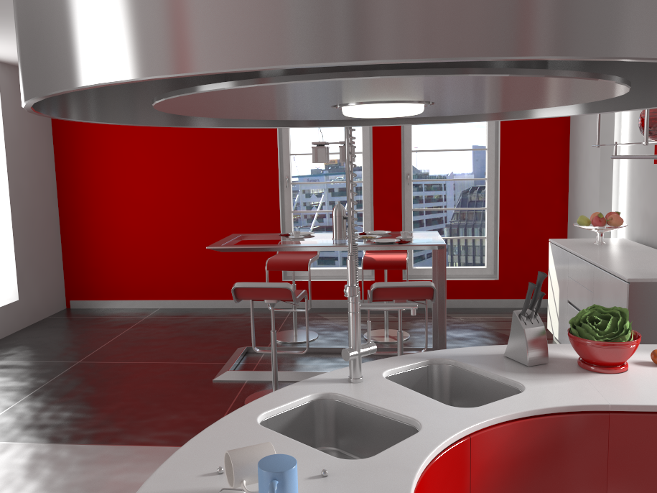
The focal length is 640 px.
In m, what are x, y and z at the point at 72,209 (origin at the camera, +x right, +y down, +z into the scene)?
(-2.84, -0.41, 7.04)

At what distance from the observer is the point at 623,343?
6.76 feet

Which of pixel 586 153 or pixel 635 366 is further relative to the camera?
pixel 586 153

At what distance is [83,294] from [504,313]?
4606mm

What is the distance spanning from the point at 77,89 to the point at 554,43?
27 centimetres

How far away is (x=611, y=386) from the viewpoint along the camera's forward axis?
2.00 metres

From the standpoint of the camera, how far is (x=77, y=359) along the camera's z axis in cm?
529

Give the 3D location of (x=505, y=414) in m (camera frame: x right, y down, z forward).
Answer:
(0.50, 0.47, 1.80)

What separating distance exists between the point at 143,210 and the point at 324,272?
2108mm

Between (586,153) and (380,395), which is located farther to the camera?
(586,153)

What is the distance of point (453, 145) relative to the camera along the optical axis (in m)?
6.69

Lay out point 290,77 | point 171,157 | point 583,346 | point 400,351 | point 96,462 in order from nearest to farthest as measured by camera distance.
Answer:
point 290,77 → point 583,346 → point 96,462 → point 400,351 → point 171,157

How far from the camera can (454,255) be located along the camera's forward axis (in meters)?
6.85

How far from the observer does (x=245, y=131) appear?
675 centimetres

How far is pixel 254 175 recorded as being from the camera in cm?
680

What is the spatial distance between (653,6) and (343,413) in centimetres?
177

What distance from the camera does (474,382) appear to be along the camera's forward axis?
86.8 inches

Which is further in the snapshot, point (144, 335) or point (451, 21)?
point (144, 335)

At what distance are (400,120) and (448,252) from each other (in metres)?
6.04

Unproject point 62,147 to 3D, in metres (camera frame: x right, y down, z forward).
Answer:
(-2.92, -1.08, 6.96)

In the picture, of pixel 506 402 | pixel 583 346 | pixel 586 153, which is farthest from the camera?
pixel 586 153

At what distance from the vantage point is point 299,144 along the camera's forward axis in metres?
6.84

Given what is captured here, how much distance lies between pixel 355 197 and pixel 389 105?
6.29 meters
